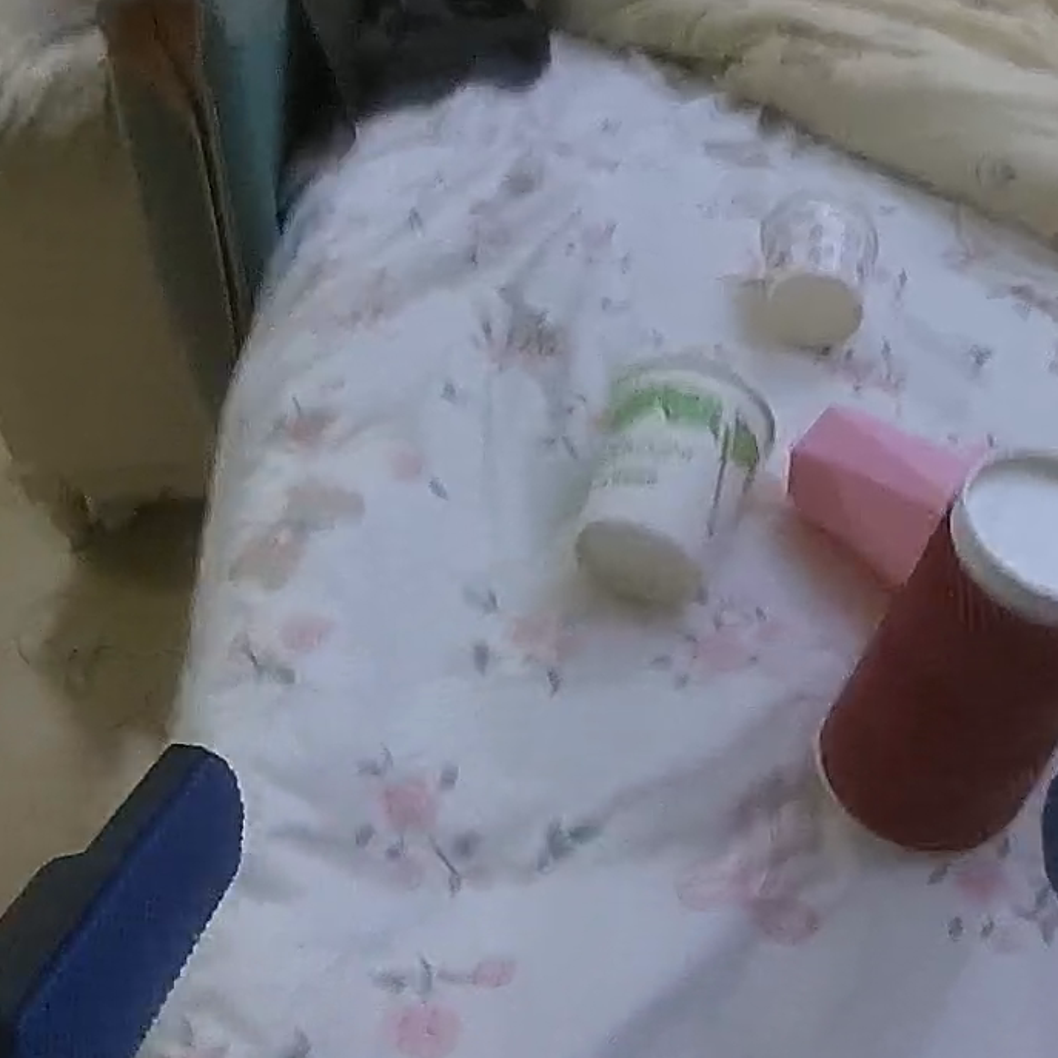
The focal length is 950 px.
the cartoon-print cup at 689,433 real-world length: 10cm.
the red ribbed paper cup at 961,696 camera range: 26cm.
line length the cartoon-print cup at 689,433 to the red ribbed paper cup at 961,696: 15cm.
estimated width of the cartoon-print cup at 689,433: 6cm.
